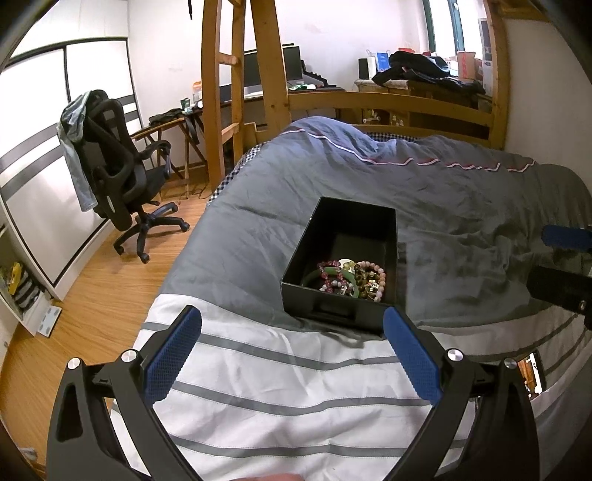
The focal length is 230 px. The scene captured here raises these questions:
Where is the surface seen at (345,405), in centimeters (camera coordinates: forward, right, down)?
(14.9, 4.2, 12.9)

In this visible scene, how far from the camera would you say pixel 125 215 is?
1051mm

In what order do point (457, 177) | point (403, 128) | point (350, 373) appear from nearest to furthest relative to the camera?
1. point (350, 373)
2. point (457, 177)
3. point (403, 128)

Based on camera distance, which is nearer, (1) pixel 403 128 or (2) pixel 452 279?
(2) pixel 452 279

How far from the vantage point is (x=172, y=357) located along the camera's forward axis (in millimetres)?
76

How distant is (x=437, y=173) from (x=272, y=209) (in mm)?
431

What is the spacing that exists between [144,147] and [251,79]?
117.3cm

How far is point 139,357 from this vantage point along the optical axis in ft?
0.206

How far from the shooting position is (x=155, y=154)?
1934 mm

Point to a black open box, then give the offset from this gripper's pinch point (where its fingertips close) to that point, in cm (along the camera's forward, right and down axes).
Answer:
(384, 225), offset (19.9, 13.9, -6.6)

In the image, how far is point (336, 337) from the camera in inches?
9.00

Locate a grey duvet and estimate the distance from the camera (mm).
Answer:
[444, 192], 416 mm

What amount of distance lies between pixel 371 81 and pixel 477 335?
1.690m

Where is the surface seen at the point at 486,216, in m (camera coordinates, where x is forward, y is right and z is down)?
(0.345, 0.398, -0.061)

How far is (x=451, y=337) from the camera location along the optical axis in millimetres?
199

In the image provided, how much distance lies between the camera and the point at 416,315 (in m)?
0.233

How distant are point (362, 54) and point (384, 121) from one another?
72.0cm

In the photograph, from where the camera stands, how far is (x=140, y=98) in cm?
163.6

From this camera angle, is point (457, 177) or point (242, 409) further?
point (457, 177)

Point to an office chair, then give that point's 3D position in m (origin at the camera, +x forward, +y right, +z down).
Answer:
(122,177), at (0.926, -0.912, -0.364)

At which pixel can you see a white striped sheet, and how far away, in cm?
(281,388), 17.5 cm

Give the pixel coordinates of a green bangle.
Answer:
[317, 274]
